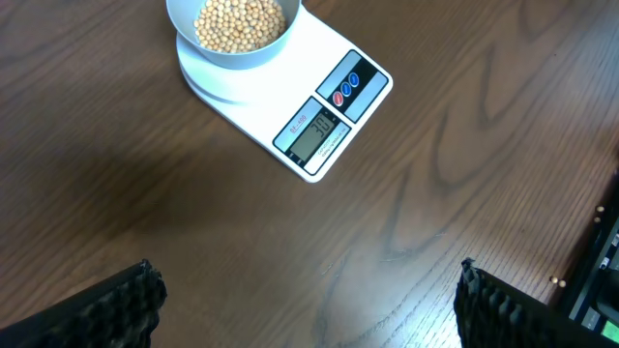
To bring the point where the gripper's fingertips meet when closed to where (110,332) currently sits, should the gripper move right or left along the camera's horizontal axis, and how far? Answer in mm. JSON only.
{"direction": "left", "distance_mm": 49}

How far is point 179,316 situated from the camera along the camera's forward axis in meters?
0.297

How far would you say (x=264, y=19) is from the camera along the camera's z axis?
0.320 m

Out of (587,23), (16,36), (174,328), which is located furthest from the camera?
(587,23)

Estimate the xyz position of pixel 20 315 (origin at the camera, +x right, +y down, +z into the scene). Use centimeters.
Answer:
(-27.0, 13.1, 28.9)

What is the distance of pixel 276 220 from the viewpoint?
1.060 feet

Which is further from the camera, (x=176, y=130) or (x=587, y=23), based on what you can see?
(x=587, y=23)

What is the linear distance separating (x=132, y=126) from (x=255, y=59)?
0.156m

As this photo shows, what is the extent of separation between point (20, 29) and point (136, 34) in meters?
0.127

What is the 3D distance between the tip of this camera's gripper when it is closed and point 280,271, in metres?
0.228

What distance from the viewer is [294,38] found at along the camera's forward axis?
1.096ft

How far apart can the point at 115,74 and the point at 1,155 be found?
0.139 metres

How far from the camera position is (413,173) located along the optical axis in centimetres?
34.3

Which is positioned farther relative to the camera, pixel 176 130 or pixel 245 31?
pixel 176 130

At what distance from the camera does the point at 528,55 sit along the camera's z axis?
1.270 feet

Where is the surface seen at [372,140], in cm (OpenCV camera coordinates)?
(6.8, -3.7, 34.9)

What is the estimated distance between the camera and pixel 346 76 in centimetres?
34.3

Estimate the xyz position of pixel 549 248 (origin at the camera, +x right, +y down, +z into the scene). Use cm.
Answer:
(25.6, 8.0, 33.4)

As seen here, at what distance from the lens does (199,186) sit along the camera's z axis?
0.326m

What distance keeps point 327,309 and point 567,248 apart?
10.53 inches

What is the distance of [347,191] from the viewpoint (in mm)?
334

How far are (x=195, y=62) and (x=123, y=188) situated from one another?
148 mm

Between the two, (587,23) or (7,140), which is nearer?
(7,140)

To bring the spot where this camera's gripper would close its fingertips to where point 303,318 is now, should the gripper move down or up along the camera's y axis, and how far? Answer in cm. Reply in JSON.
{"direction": "down", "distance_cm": 10.6}

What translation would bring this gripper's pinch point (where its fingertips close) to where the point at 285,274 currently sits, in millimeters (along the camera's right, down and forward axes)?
(-25, 65, 217)

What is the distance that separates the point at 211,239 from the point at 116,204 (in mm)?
103

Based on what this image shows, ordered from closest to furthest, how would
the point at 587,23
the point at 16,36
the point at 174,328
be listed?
the point at 174,328 → the point at 16,36 → the point at 587,23
